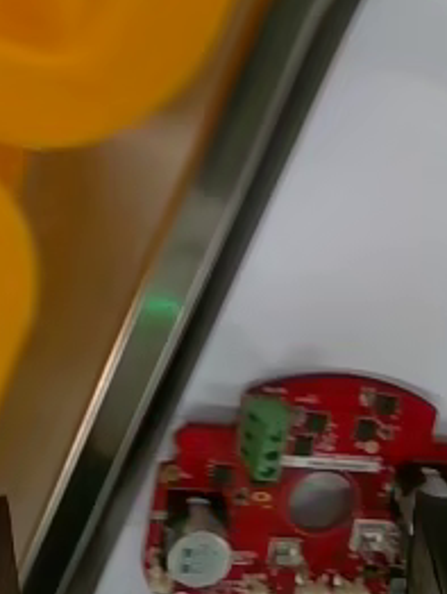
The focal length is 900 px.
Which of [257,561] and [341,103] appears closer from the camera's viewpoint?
[341,103]

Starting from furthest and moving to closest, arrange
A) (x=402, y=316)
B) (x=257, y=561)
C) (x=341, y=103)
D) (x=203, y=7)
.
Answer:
(x=257, y=561), (x=402, y=316), (x=341, y=103), (x=203, y=7)

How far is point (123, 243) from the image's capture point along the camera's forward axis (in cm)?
21.9

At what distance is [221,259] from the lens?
0.728 ft

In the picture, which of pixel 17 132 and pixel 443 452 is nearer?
pixel 17 132

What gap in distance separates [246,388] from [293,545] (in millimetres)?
48

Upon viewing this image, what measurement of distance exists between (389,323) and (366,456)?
1.53 inches

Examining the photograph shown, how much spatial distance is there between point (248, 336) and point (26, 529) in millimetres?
84

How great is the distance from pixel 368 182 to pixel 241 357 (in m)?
0.06

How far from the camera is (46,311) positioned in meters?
0.23

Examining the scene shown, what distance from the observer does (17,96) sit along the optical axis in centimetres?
12.8

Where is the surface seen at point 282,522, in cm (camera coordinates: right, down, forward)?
(1.6, 5.9, 25.8)

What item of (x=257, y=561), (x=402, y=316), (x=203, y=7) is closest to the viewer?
(x=203, y=7)

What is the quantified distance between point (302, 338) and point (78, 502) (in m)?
0.07

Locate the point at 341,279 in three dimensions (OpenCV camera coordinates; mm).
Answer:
(30, -5, 229)

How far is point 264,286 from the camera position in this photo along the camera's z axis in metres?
0.23

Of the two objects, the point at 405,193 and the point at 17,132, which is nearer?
the point at 17,132

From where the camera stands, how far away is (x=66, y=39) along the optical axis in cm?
12.7

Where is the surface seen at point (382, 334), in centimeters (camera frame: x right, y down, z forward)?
(4.1, 0.9, 23.9)

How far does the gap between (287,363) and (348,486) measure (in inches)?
1.63

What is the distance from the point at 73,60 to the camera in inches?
4.96

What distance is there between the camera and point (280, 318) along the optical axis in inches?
9.16

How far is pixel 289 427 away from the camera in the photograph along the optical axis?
246mm
